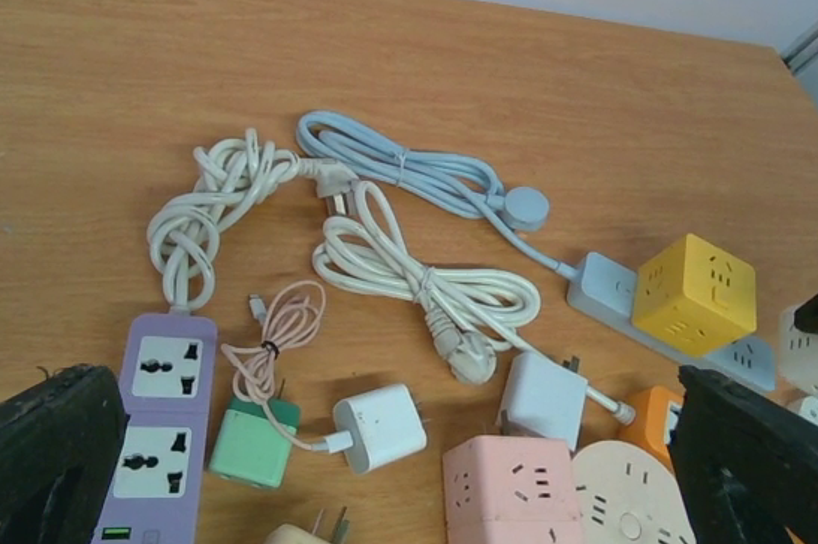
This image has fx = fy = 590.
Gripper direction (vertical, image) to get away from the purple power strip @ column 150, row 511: up.
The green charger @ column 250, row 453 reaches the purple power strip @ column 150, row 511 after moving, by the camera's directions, 0.042 meters left, 0.015 meters down and 0.032 meters back.
